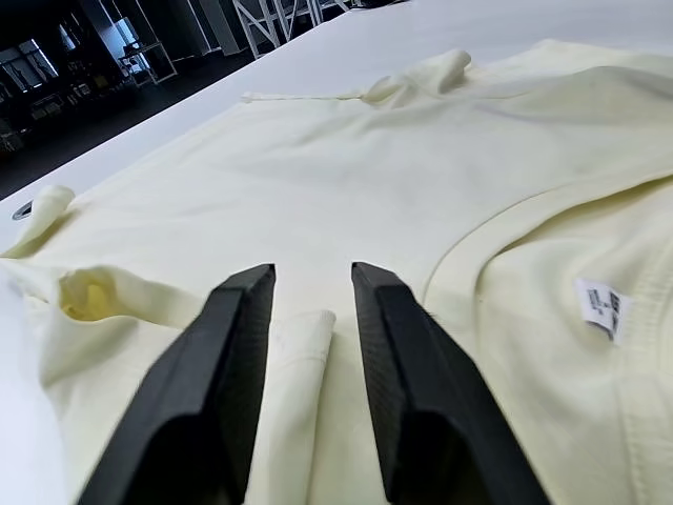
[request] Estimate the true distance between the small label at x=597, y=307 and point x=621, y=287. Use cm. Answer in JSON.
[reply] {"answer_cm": 1.3}
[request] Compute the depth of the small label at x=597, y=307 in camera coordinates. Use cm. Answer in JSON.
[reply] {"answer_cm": 11.1}
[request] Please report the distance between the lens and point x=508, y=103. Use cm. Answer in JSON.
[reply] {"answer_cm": 24.1}
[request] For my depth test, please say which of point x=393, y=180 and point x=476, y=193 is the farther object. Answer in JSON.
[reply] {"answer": "point x=393, y=180"}
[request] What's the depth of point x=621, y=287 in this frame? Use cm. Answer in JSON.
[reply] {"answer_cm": 11.4}
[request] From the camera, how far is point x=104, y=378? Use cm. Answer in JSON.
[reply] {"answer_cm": 14.4}
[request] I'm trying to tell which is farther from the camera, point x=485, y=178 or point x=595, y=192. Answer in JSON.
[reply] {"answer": "point x=485, y=178"}
